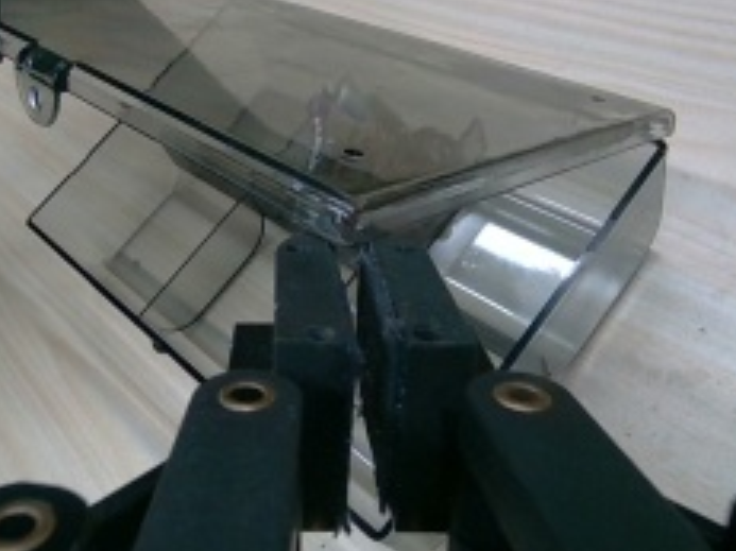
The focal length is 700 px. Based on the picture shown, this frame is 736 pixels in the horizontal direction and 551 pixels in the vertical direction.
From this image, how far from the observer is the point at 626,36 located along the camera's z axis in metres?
0.263

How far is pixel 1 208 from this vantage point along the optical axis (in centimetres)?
33.4

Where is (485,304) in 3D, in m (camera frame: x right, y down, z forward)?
(0.036, 0.009, 0.226)

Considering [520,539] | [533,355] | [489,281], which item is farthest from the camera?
[489,281]

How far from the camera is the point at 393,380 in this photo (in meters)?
0.077

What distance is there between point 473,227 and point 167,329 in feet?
0.389

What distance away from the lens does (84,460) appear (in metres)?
0.245

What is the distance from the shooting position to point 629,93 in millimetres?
250

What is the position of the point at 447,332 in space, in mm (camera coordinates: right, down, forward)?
(8, 6, 78)

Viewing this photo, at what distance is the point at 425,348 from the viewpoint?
0.076 m

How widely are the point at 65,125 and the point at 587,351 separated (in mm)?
283

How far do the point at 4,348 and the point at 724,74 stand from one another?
0.296m

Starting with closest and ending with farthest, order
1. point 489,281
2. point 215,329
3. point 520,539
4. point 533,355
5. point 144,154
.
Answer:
1. point 520,539
2. point 533,355
3. point 489,281
4. point 215,329
5. point 144,154

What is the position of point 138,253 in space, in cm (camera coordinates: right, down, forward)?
(-9.8, -0.9, 28.5)

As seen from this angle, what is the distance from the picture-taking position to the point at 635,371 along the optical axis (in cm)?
20.4

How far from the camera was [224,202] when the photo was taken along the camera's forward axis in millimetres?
284

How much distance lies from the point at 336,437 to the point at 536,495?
0.024m

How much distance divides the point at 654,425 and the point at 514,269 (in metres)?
0.061

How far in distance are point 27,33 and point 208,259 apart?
0.113 m

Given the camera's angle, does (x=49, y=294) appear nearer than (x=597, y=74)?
No

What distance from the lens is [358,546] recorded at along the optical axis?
0.664 ft

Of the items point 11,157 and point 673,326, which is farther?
point 11,157

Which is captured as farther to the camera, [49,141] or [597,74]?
[49,141]
